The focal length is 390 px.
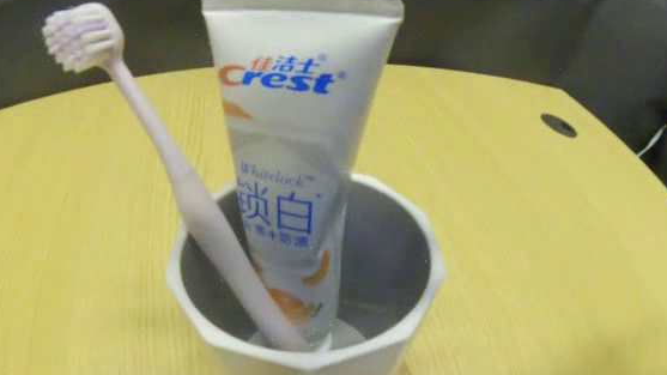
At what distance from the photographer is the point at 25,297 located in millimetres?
197

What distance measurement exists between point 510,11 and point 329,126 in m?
0.492

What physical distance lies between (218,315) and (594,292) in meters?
0.307

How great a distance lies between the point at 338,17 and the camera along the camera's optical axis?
3.08 inches

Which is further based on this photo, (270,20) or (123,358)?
(123,358)

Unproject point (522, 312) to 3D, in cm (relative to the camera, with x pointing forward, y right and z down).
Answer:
(24.3, 14.1, 9.5)

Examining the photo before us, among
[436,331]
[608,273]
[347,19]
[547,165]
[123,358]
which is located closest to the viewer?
[347,19]

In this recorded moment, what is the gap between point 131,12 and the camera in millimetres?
371

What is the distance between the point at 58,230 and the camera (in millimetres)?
247

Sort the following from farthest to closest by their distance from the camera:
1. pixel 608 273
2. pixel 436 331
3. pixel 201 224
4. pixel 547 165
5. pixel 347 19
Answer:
pixel 547 165 > pixel 608 273 > pixel 436 331 > pixel 201 224 > pixel 347 19

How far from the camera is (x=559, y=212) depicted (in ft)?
1.107

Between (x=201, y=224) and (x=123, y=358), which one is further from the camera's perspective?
(x=123, y=358)

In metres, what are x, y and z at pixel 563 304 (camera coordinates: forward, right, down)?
(0.252, 0.186, 0.093)

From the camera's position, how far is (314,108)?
8.9 cm

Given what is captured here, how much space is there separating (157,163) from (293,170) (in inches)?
10.27

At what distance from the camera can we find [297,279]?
0.125 meters

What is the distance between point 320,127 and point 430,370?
0.610 feet

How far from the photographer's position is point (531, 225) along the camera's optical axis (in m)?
0.315

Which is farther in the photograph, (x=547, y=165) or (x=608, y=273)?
(x=547, y=165)

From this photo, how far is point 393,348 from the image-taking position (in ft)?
0.315

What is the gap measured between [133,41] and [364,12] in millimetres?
442

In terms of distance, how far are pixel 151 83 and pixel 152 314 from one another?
0.350 m

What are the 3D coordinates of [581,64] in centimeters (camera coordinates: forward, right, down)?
(50.5, 40.0, -25.8)
